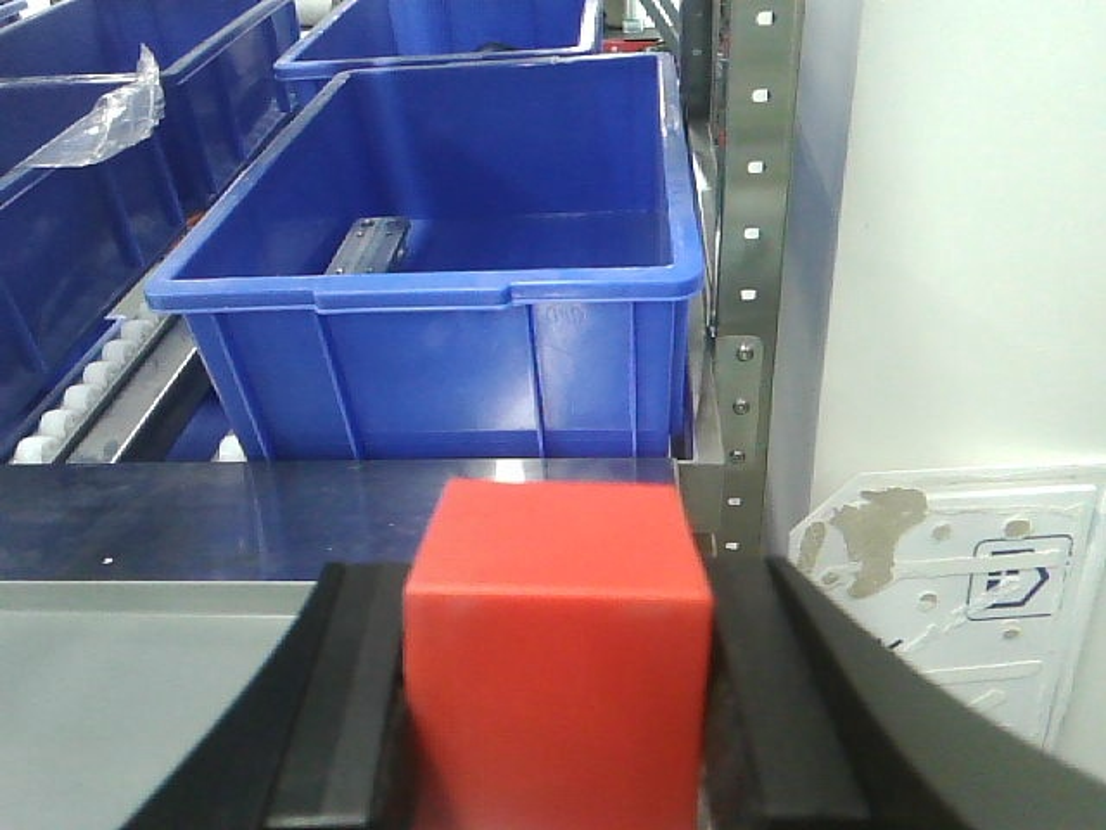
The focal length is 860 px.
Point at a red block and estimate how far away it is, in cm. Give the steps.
Pixel: (553, 623)
Edges: (403, 655), (709, 655)
Span in pixels = 709 - 403 = 306 px
True span ≈ 3.1 cm
Distance from the camera = focal length * true span / span in pixels = 860 * 3.1 / 306 = 8.7 cm
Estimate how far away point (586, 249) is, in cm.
87.2
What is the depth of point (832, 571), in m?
0.82
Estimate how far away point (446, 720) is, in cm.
9.0
